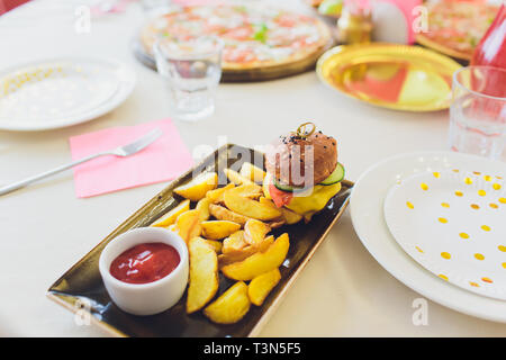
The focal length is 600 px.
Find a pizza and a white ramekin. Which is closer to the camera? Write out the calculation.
Pizza: pixel (244, 34), depth ~ 88.5 cm
White ramekin: pixel (148, 290), depth ~ 42.6 cm
Compare the depths: 42.6 < 88.5
Closer: white ramekin
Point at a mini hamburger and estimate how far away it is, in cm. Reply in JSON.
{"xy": [303, 171], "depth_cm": 48.5}
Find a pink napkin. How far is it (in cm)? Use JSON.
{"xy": [129, 167], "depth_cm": 61.2}
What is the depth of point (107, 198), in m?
0.57
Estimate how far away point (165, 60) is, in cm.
68.5
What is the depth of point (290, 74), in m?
0.80
